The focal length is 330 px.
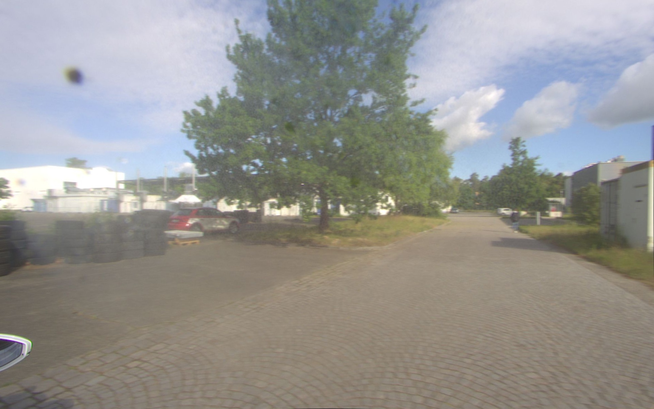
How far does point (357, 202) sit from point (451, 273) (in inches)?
211

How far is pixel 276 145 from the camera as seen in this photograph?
46.6 ft

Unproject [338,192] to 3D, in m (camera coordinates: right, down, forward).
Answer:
(0.37, -0.60, 11.51)

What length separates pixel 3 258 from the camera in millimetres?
6952

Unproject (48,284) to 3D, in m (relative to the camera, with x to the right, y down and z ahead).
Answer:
(-5.22, 1.32, 6.25)

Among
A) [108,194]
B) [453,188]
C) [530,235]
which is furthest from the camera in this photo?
[108,194]

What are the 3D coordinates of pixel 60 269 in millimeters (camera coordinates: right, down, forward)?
(-6225, 1321, 7810)

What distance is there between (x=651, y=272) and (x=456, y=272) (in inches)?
167

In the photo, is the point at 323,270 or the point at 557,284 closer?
the point at 557,284

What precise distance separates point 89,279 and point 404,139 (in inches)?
430

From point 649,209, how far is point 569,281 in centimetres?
539

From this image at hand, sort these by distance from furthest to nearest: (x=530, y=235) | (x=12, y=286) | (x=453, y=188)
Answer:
(x=453, y=188) > (x=530, y=235) > (x=12, y=286)

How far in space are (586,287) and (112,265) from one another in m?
10.6

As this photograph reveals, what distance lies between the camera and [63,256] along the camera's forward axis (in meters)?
8.81

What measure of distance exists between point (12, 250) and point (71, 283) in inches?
124

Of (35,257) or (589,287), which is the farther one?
(35,257)

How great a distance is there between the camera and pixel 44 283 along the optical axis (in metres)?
6.36

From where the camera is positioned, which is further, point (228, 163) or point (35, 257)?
point (228, 163)

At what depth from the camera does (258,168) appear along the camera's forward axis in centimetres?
1634

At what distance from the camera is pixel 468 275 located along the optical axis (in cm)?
773

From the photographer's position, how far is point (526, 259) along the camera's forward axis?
10.3m

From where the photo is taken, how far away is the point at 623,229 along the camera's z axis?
11440mm

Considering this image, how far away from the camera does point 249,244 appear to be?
536 inches
